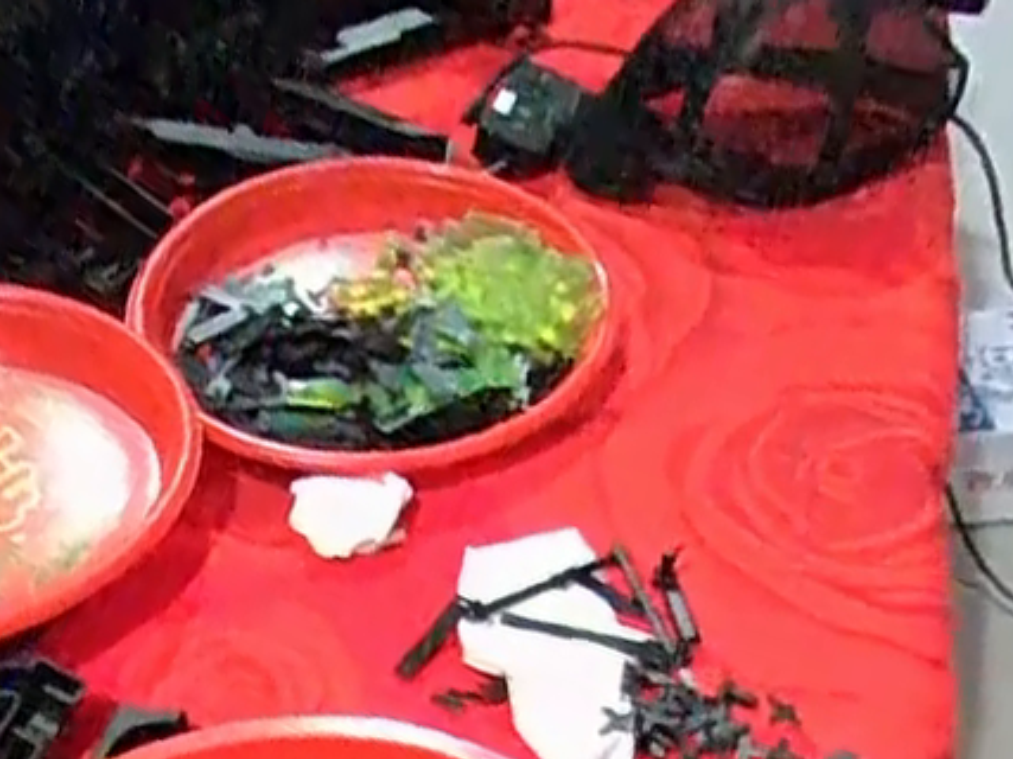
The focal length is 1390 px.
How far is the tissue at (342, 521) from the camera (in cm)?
66.0
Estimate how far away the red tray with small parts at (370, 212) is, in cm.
75.7
